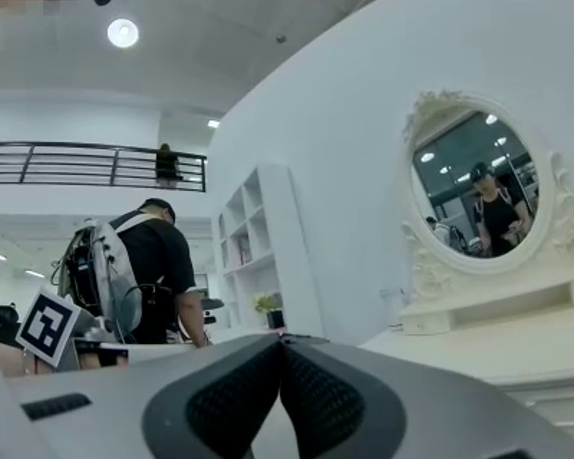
**Of the point at x=327, y=234 and the point at x=203, y=223, which sits deeper in the scene?**
point at x=203, y=223

**I need to know: is the point at x=195, y=144 nearer the camera than the point at x=126, y=154 is? Yes or no?**
no

**The point at x=220, y=237 is less than 1 meter from camera, true? Yes or no?**
no

**How much distance separates the camera from the point at x=457, y=350 (meters)? Just the number.**
0.45

**Could you work out the distance between the point at x=195, y=144 and the point at x=457, y=350 (meters)? Just the number.**
5.18

**What distance is the point at x=356, y=65 from the camera at (meters)? Just the number.**
1.03

**In three-dimensional space, how far apart are the point at x=126, y=154 and the point at x=203, y=223 (meters)? Just the number.**
1.95

